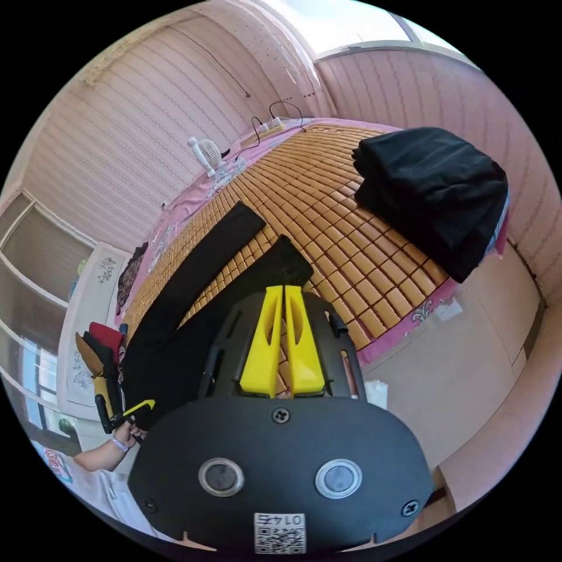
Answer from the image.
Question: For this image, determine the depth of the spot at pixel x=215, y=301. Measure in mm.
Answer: It's about 366 mm away.

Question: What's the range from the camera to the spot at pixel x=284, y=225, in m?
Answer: Around 0.359 m.

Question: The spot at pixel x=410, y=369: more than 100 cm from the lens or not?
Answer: No.

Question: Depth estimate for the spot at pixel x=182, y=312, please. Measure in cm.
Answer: Around 41.8 cm.

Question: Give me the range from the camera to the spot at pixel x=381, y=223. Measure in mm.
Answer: Close to 241 mm.

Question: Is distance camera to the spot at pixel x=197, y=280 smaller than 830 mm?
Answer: Yes.

